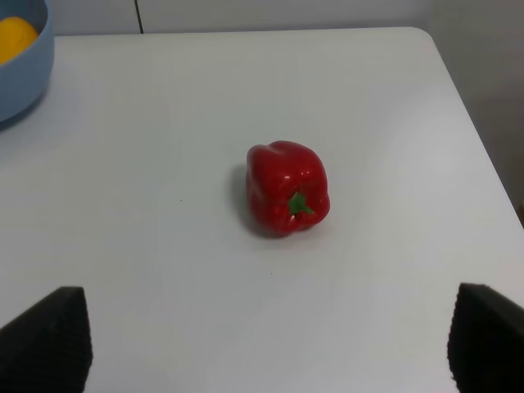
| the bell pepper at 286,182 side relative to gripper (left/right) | right |
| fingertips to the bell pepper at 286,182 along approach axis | 29.2 cm |
